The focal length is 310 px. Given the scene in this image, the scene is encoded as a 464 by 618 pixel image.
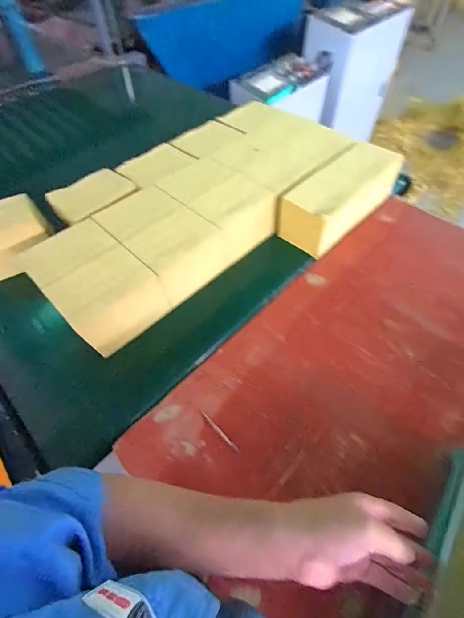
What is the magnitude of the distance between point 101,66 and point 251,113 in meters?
1.206

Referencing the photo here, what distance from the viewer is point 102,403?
54.2 centimetres

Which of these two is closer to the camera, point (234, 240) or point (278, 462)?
point (278, 462)

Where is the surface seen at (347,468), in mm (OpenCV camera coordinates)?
(175, 243, 465)

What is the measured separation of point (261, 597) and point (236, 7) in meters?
2.561

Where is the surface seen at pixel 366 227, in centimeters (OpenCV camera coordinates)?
(33.0, -20.1, 75.3)

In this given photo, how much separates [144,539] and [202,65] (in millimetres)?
2427

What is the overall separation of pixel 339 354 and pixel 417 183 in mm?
2224

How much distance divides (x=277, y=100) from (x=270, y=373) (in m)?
1.671

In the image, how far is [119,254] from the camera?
57.7cm

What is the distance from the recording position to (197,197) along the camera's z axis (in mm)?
668

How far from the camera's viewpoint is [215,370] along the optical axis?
0.562m

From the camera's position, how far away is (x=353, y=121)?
2.106 meters

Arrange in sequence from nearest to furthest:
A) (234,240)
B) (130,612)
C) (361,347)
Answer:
(130,612)
(361,347)
(234,240)

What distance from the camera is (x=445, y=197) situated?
6.926ft

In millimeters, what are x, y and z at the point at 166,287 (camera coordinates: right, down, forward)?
(-124, -41, 583)

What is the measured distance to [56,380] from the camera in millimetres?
536

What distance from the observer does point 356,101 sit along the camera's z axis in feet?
6.681

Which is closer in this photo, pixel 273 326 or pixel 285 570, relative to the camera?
pixel 285 570

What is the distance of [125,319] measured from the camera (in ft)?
1.806

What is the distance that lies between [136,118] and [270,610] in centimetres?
214.7

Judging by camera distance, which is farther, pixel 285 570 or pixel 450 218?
pixel 450 218

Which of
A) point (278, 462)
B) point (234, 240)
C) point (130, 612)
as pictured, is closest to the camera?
point (130, 612)
